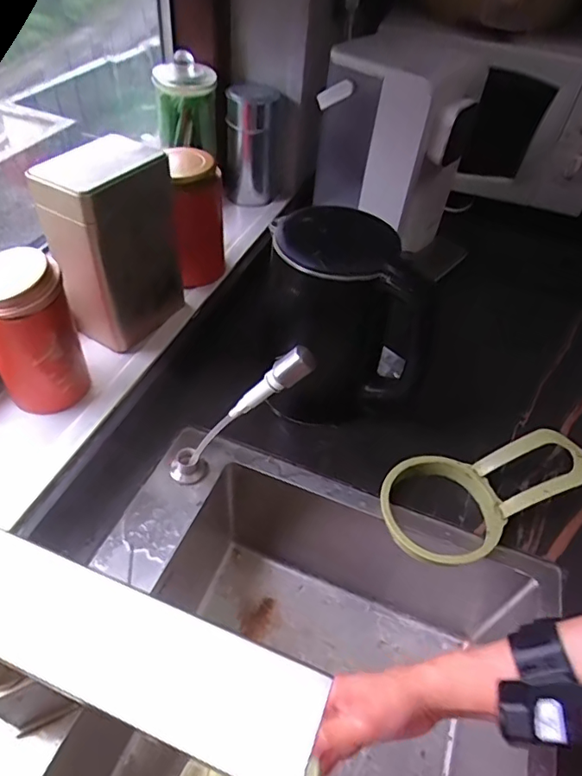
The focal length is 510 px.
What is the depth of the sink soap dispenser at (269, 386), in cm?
51.7
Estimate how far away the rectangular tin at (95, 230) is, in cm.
59.2
